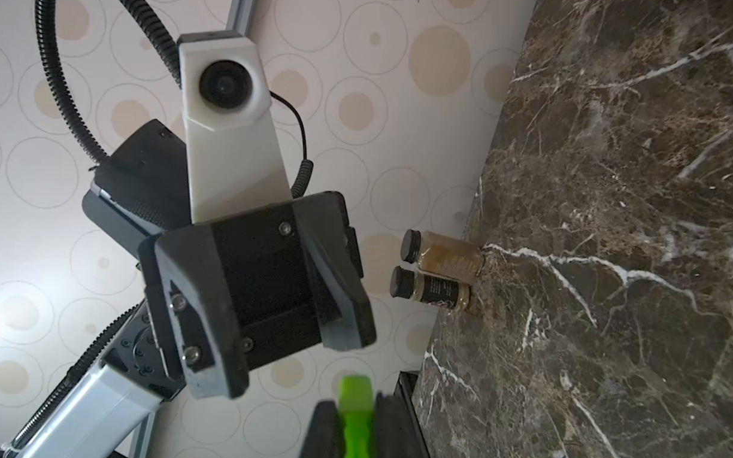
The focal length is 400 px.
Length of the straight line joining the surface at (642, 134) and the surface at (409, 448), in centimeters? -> 35.7 cm
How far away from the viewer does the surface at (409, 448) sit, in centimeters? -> 7.9 cm
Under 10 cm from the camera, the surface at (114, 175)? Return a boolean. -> False
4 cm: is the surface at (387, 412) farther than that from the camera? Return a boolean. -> True
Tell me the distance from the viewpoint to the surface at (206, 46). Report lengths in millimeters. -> 159 mm
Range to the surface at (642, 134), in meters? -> 0.334 m
